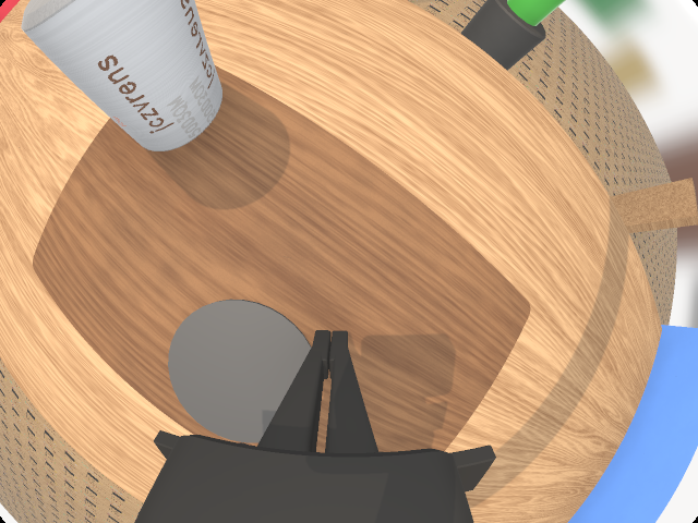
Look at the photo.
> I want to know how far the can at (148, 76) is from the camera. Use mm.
Relative to the camera, the can at (148, 76) sits at a depth of 69 millimeters.
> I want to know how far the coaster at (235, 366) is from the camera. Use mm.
Relative to the camera, the coaster at (235, 366) sits at a depth of 131 millimeters.
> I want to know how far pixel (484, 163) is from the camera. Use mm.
Relative to the camera, pixel (484, 163) sits at a depth of 174 millimeters.
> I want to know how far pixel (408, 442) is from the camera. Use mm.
Relative to the camera, pixel (408, 442) sits at a depth of 152 millimeters.
